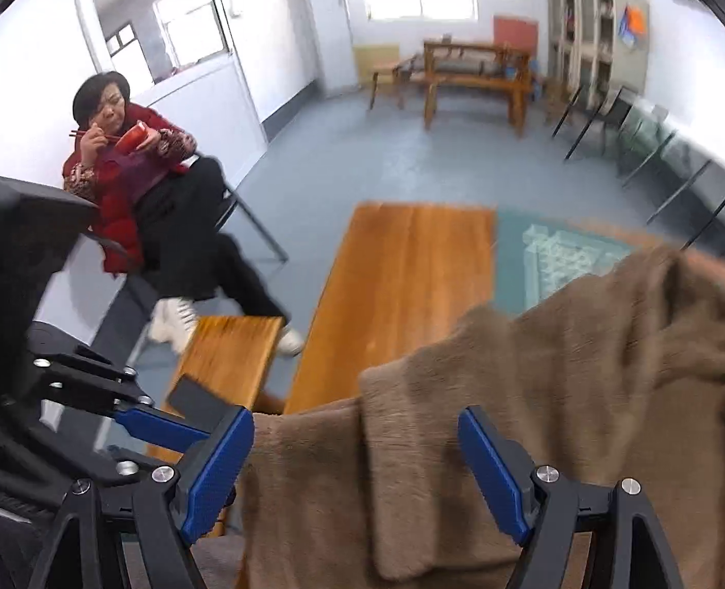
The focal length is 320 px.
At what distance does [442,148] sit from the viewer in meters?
1.926

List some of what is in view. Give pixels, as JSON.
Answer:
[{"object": "red jacket", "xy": [115, 211]}]

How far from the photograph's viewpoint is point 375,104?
8.862 feet

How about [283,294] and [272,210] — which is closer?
[283,294]

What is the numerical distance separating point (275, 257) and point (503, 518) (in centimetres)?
145.4

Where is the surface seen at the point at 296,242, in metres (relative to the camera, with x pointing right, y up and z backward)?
(-0.312, 0.252, -1.476)

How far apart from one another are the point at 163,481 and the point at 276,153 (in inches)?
99.60

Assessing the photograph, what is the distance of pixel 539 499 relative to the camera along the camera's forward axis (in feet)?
0.196

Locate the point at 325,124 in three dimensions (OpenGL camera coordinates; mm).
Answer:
(-313, 1502, -2478)

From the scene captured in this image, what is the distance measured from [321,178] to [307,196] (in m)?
0.200

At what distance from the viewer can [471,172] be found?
169.5cm

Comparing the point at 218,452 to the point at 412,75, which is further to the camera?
the point at 412,75

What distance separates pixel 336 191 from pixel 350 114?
138.2cm

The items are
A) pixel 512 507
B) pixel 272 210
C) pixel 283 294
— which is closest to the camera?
pixel 512 507

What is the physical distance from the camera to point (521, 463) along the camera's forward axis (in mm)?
72

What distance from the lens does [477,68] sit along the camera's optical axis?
2.199m

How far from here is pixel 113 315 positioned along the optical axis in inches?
42.60

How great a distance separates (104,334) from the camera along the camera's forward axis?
3.404ft
